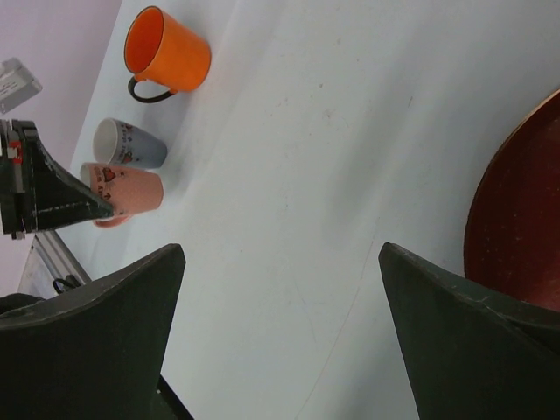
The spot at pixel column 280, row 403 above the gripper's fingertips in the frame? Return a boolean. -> False.
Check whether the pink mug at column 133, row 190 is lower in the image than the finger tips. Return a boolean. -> False.
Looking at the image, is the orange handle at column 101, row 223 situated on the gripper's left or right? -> Left.
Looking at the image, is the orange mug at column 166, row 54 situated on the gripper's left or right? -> Left.
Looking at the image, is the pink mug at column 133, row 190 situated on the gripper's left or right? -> Left.
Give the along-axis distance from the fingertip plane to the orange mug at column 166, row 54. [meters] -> 0.348 m.
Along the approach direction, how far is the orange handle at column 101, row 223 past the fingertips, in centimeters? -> 17.6 cm.
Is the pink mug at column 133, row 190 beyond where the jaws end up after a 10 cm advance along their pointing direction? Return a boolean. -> True
